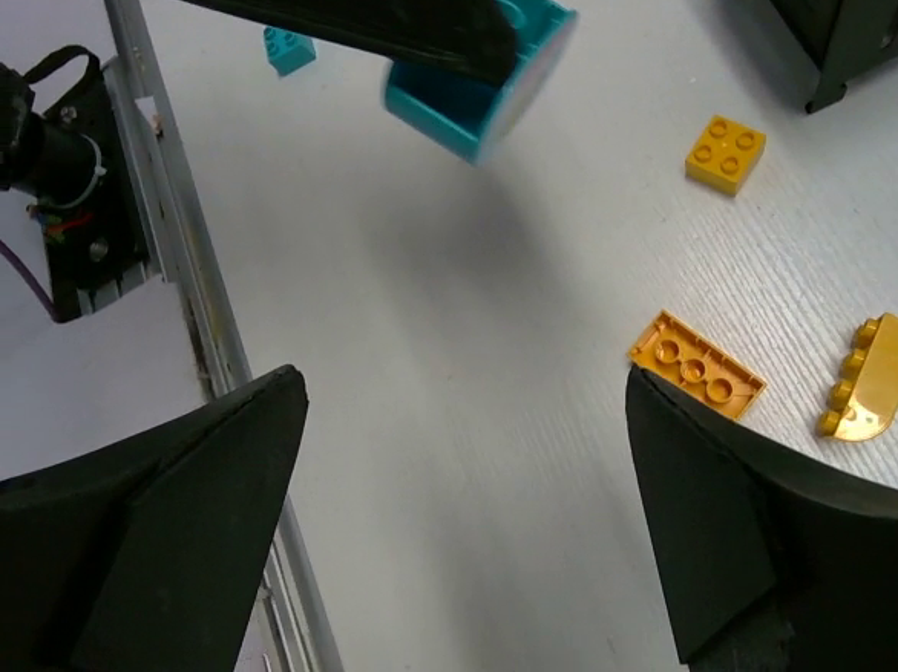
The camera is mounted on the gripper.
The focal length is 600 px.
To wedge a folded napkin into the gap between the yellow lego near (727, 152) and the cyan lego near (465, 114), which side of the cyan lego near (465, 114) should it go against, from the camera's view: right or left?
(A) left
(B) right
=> (B) right
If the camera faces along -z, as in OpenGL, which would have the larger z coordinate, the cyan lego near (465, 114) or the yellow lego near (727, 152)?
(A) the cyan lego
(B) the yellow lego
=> (A) the cyan lego
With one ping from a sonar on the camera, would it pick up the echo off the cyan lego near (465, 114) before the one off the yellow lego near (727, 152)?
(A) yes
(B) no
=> (A) yes
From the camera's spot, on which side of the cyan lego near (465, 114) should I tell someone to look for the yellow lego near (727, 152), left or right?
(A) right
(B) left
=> (A) right
